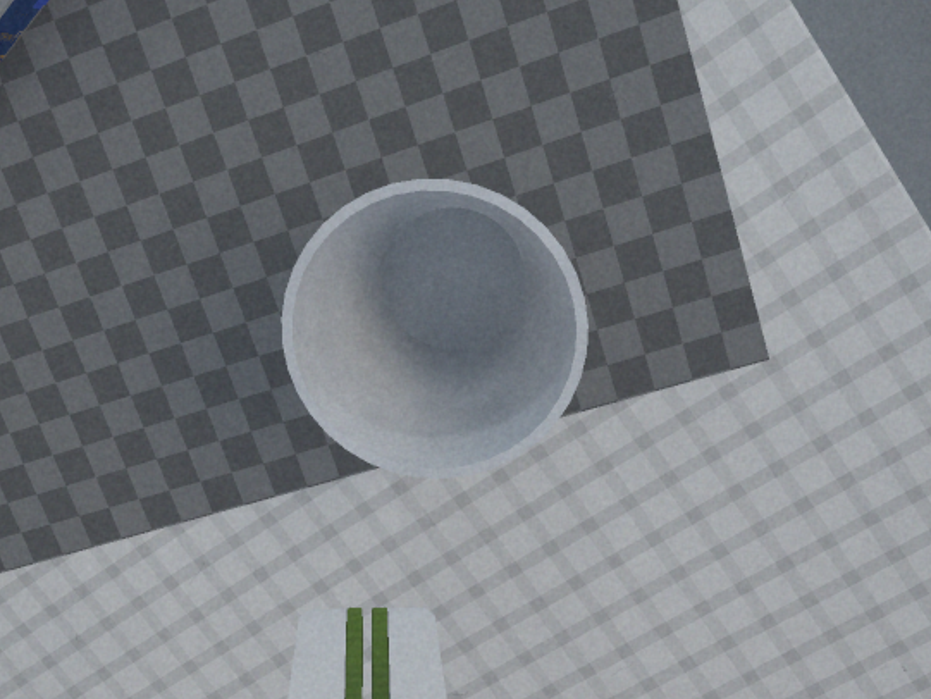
The distance from the fingertips to the cup at pixel (434, 327) is 23.6 cm.
The distance from the fingertips to the surface at (126, 389) is 27.8 cm.
The distance from the fingertips to the surface at (778, 612) is 29.8 cm.
